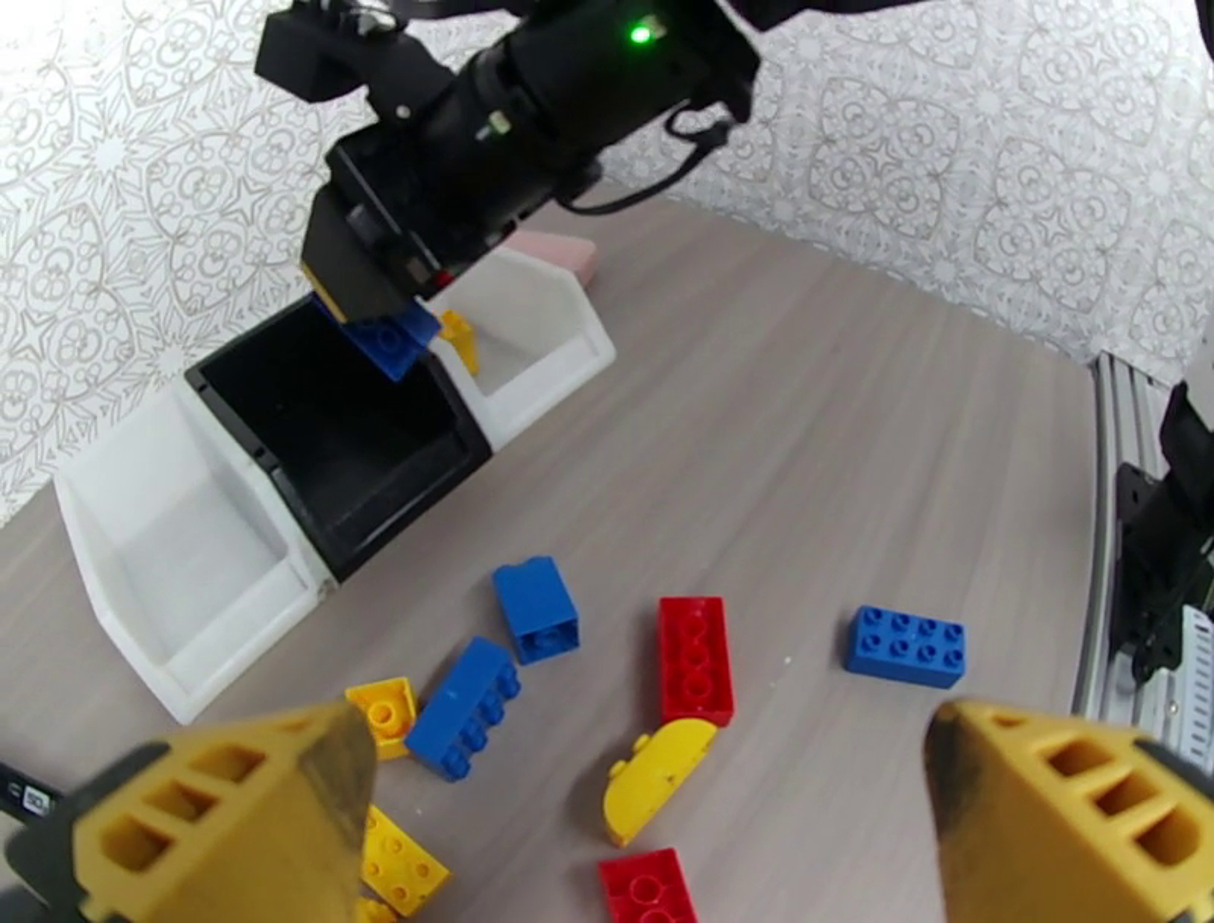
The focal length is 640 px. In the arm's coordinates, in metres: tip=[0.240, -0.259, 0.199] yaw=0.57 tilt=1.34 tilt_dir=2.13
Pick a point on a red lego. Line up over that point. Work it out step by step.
Red lego: pixel (692, 642)
Going straight down, the gripper lands at: (621, 888)
Error right in the image: about 0.033 m
Error up in the image: about 0.119 m
Image right, in the arm's axes = (cos(yaw), sin(yaw)) = (cos(0.57), sin(0.57)) = (0.842, 0.540)
Image up, in the arm's axes = (-sin(yaw), cos(yaw)) = (-0.540, 0.842)
Move = error right * image right + error up * image up = 0.033 * (0.842, 0.540) + 0.119 * (-0.540, 0.842) = (-0.036, 0.118) m
New position = tip + move = (0.240, -0.259) + (-0.036, 0.118) = (0.204, -0.141) m
Distance to move = sqrt((-0.036)^2 + 0.118^2) = 0.123 m
Lined up before the move (within 0.02 m)? 0.123 >= 0.02, so no
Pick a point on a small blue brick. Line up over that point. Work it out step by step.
Small blue brick: pixel (891, 645)
Going straight down, the gripper lands at: (621, 888)
Error right in the image: about 0.134 m
Error up in the image: about 0.113 m
Image right, in the arm's axes = (cos(yaw), sin(yaw)) = (cos(0.57), sin(0.57)) = (0.842, 0.540)
Image up, in the arm's axes = (-sin(yaw), cos(yaw)) = (-0.540, 0.842)
Move = error right * image right + error up * image up = 0.134 * (0.842, 0.540) + 0.113 * (-0.540, 0.842) = (0.052, 0.168) m
New position = tip + move = (0.240, -0.259) + (0.052, 0.168) = (0.292, -0.091) m
Distance to move = sqrt(0.052^2 + 0.168^2) = 0.176 m
Lined up before the move (within 0.02 m)? 0.176 >= 0.02, so no
